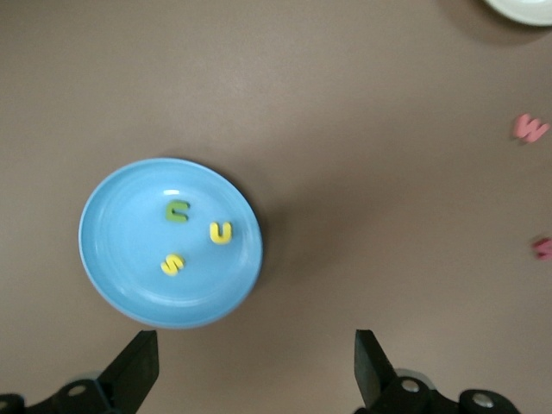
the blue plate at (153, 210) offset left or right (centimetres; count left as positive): 13
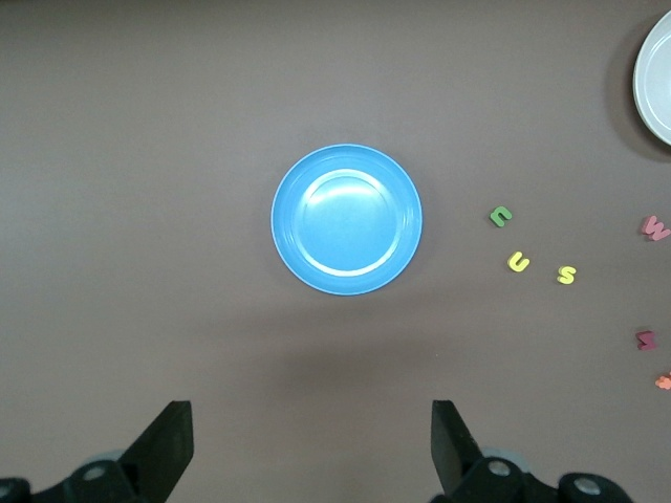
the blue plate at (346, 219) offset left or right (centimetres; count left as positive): -2
